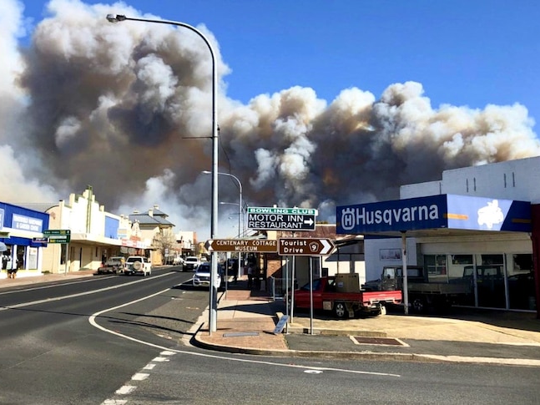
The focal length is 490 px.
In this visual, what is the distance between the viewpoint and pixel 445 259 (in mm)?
19392

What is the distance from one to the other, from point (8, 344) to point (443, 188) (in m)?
15.9

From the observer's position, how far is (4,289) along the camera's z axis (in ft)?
81.9

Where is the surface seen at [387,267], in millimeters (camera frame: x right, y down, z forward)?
(4618, 2554, 19184)

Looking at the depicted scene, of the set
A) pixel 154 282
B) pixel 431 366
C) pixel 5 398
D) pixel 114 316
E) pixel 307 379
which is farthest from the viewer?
pixel 154 282

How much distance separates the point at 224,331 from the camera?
12.3m

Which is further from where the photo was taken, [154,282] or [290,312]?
[154,282]

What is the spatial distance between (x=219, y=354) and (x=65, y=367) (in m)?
3.06

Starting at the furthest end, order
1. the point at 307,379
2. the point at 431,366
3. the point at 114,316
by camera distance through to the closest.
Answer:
the point at 114,316
the point at 431,366
the point at 307,379

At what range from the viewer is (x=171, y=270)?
5925 centimetres

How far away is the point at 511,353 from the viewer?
10239 mm

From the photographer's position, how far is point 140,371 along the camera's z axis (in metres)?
7.55

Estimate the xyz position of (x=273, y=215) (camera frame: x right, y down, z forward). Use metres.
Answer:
(0.14, 0.57, 20.92)

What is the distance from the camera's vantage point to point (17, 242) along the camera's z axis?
36921mm

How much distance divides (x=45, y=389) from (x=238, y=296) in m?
17.9

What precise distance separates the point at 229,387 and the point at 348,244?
17.4 metres

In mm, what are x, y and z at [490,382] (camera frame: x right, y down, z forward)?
(3400, 2769, 7548)

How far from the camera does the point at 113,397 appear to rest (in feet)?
19.6

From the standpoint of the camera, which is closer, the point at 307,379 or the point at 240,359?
the point at 307,379

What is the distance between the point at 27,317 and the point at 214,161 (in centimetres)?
675

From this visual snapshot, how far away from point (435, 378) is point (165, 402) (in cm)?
427

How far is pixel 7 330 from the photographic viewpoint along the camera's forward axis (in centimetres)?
1109

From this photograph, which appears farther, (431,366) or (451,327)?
(451,327)
